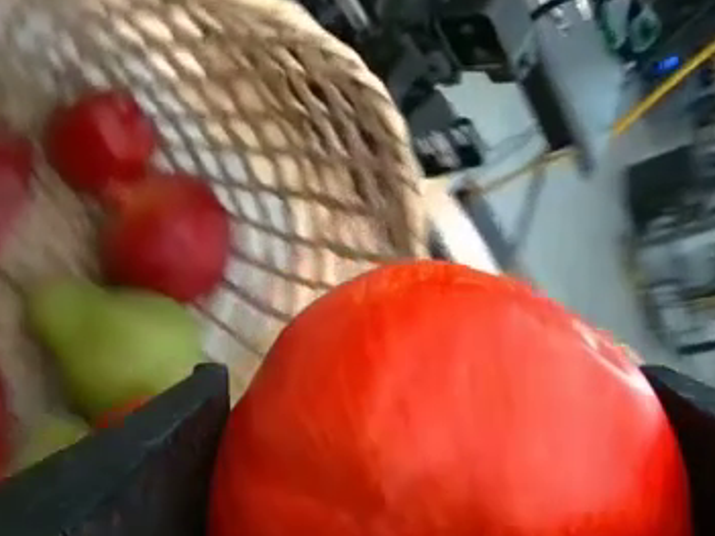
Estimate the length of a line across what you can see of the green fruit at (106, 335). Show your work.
Real span ≈ 6.5 cm
Opposite edges: (58, 361), (172, 301)
Span in the image = √((172 - 58)² + (361 - 301)²) = 129 px
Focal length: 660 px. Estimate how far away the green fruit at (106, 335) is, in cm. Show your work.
Distance from the camera = focal length · real span / span in the image = 660 · 6.5 / 129 = 33.3 cm
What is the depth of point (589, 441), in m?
0.080
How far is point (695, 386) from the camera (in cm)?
9.6
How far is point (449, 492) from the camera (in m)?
0.076
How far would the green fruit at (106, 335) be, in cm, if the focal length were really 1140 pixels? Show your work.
Distance from the camera = focal length · real span / span in the image = 1140 · 6.5 / 129 = 57.4 cm
